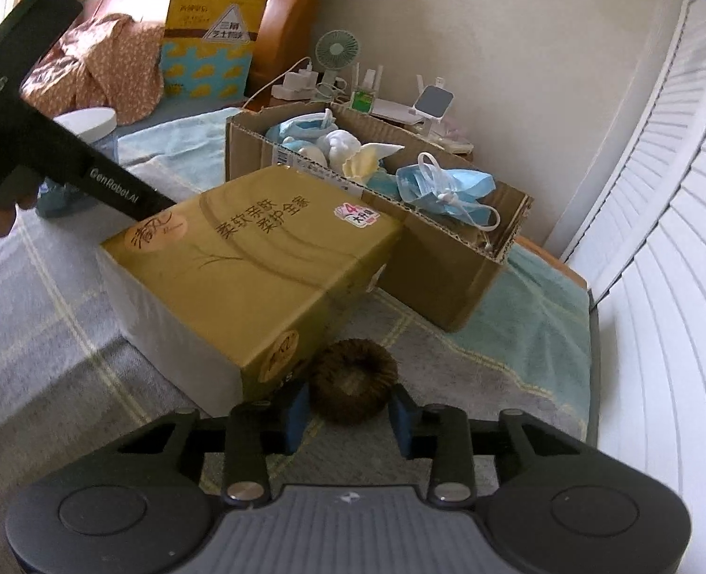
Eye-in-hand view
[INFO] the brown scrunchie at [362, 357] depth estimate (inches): 6
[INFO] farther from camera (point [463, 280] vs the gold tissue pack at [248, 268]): point [463, 280]
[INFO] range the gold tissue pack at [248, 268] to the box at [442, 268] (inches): 4
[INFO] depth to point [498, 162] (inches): 32
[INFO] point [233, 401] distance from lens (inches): 5
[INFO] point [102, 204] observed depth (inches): 10
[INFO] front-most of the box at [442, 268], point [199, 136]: box at [442, 268]
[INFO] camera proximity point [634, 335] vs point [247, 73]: point [634, 335]
